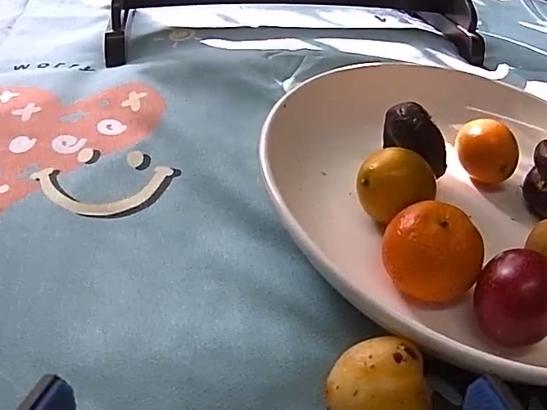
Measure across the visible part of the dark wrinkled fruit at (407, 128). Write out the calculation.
Real size ≈ 3.6 cm
Edges: (386, 116), (446, 150)
Apparent size = √((446 - 386)² + (150 - 116)²) = 69 px
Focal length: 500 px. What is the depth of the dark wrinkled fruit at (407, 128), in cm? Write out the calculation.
Distance = focal length · real size / apparent size = 500 · 3.6 / 69 = 26.1 cm
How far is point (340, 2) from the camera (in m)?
0.46
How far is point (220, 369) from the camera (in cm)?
18.8
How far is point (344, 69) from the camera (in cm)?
31.5
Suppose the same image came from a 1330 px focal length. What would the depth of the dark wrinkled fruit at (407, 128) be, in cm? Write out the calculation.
Distance = focal length · real size / apparent size = 1330 · 3.6 / 69 = 69.4 cm
